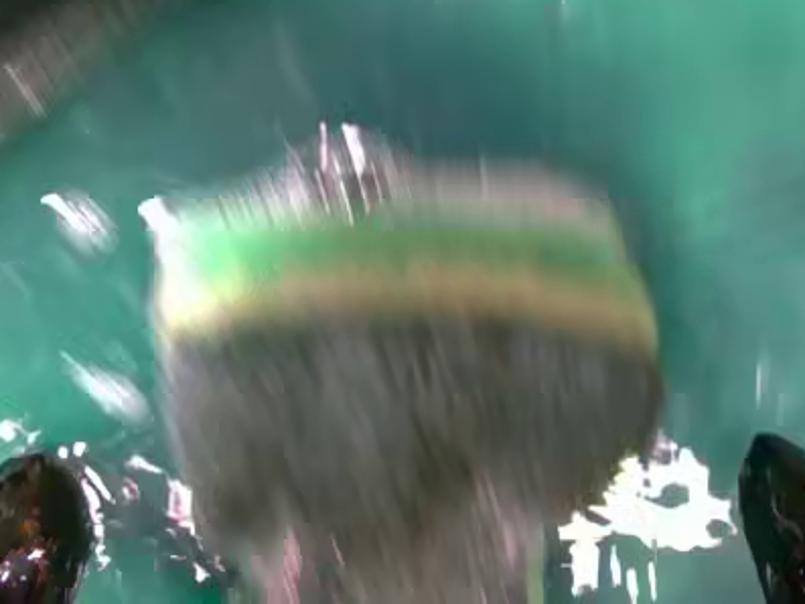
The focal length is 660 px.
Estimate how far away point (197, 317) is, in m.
0.09
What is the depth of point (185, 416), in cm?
9.5
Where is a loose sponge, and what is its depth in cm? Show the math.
Pixel: (404, 341)
Opposite edges: (161, 384), (657, 346)
Apparent size = √((657 − 161)² + (384 − 346)²) = 497 px
Actual size ≈ 7.2 cm
Distance = focal length × actual size / apparent size = 660 × 7.2 / 497 = 9.6 cm
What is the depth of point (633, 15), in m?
0.08
